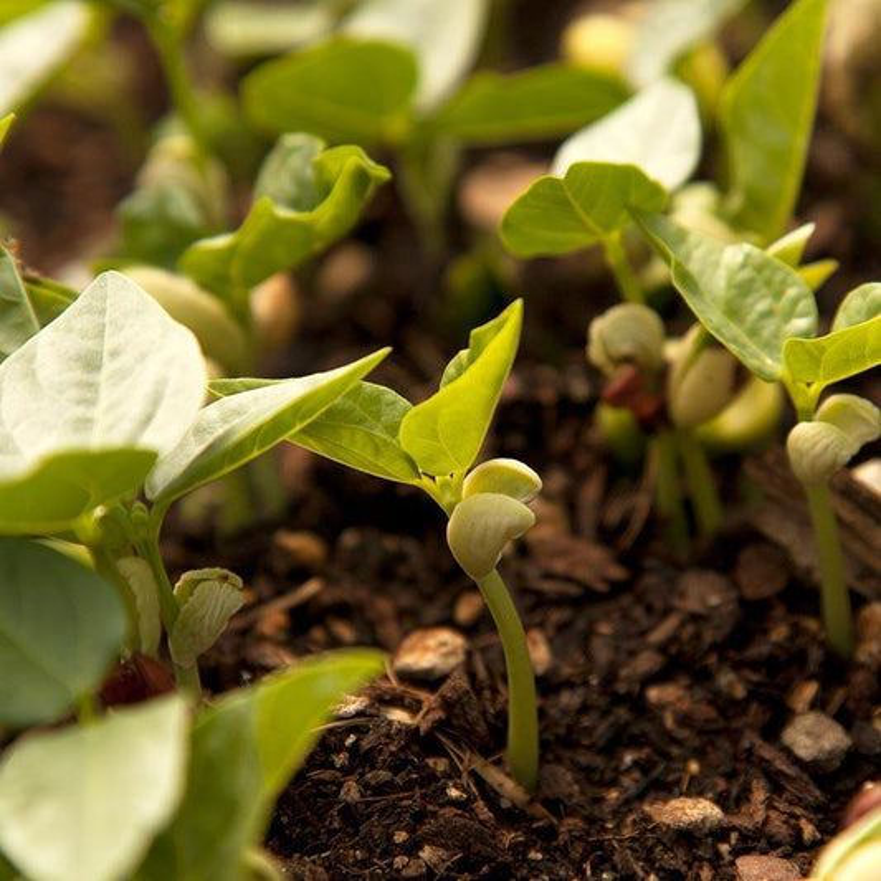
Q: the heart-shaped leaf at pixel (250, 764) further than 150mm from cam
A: Yes.
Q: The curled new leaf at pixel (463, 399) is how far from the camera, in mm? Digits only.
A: 219
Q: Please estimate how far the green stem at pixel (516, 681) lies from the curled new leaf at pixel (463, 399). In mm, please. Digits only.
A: 43
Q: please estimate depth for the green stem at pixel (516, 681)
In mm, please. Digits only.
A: 241
